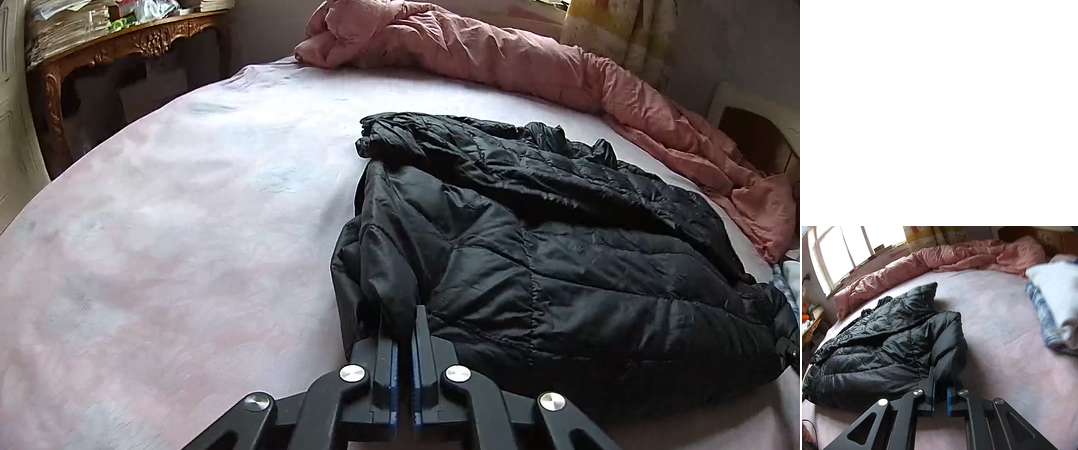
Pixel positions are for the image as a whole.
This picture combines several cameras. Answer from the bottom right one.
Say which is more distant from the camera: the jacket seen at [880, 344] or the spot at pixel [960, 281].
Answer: The spot at pixel [960, 281]
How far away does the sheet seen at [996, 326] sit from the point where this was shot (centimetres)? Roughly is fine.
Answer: About 20 cm
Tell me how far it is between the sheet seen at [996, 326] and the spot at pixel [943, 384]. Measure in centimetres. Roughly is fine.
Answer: About 16 cm
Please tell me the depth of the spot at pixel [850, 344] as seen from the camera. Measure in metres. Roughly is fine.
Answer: About 0.19 m
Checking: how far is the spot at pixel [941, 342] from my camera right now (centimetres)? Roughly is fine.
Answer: About 13 cm
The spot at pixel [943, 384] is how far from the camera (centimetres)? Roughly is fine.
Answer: About 10 cm
